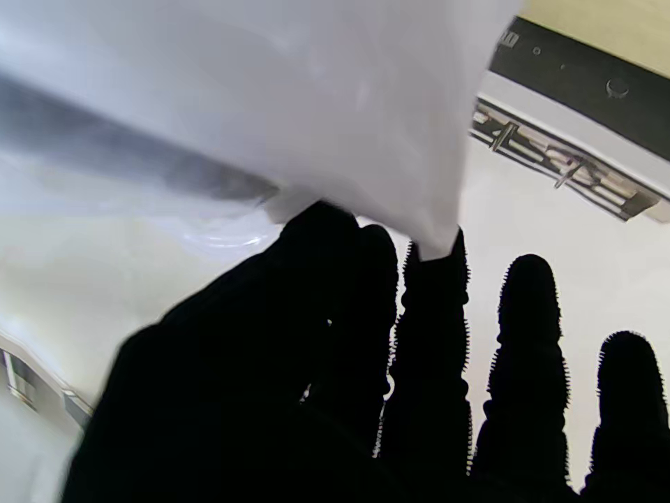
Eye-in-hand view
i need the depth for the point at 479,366 approx. 36.0 centimetres
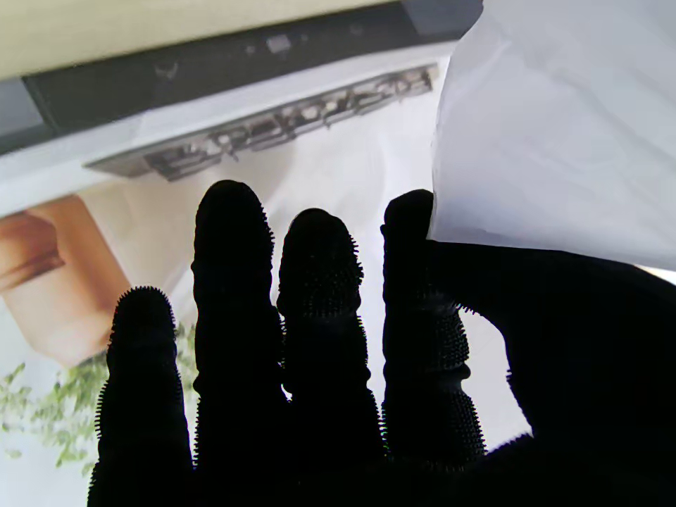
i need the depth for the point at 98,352 approx. 33.2 centimetres
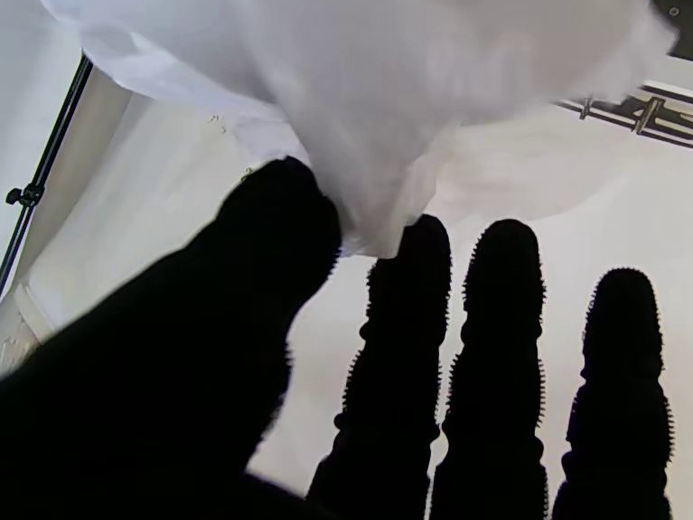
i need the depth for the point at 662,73 approx. 39.1 centimetres
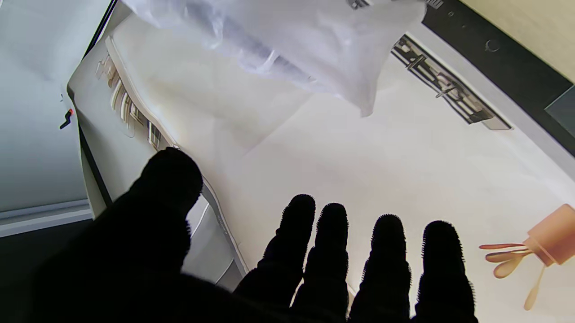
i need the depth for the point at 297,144 approx. 50.4 centimetres
